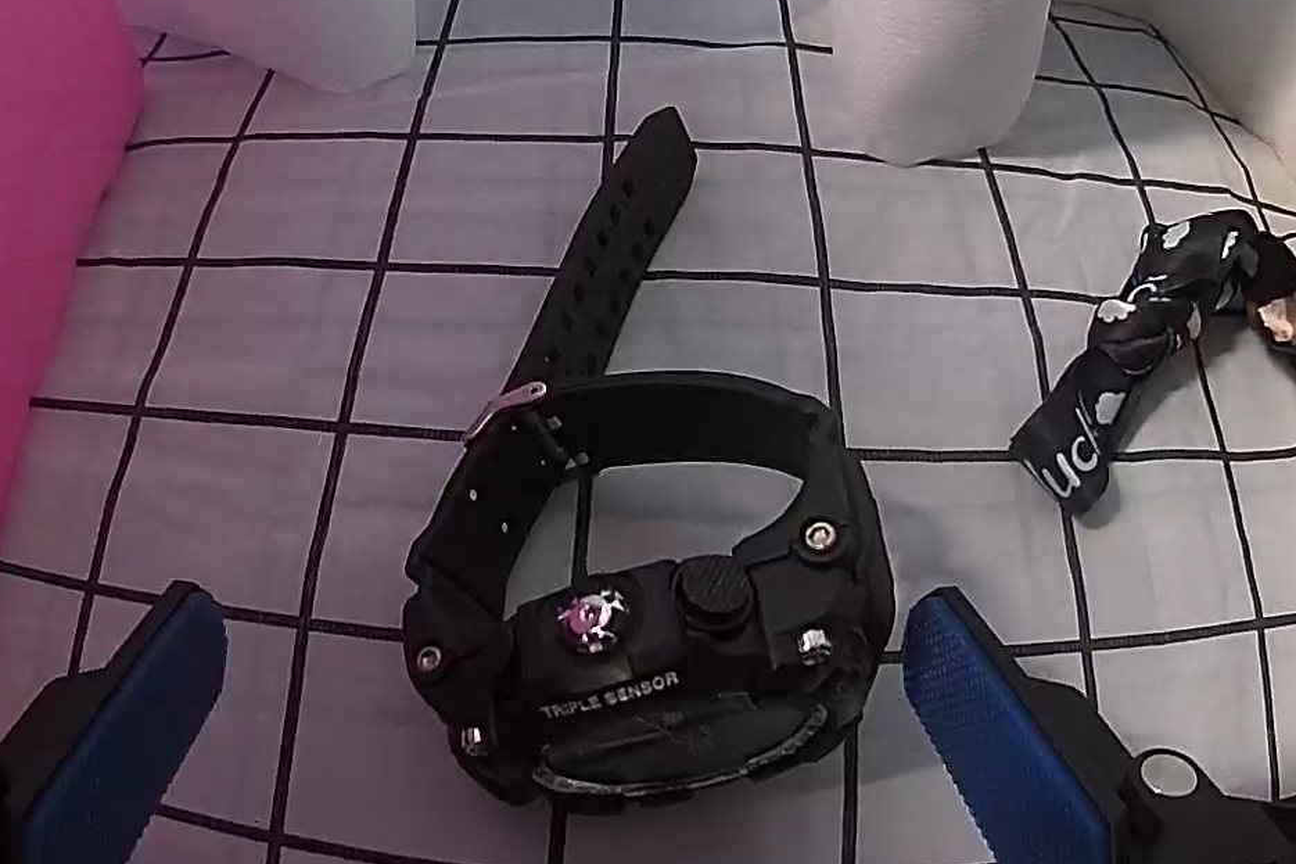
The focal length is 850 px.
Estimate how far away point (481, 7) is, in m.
0.228
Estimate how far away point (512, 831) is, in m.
0.119
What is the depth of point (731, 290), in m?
0.171
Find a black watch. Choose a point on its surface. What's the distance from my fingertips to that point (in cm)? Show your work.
Where the fingertips would meet: at (564, 568), depth ≈ 13.1 cm
Black watch: at (650, 619), depth ≈ 8.5 cm
Forward = object depth − fingertip depth = 8.5 − 13.1 = -4.6 cm
Right of the fingertips ≈ 0.9 cm
Down from the fingertips ≈ -0.7 cm
Straight-line distance = √(forward² + right² + down²) = √((-4.6)² + 0.9² + (-0.7)²) = 4.7 cm
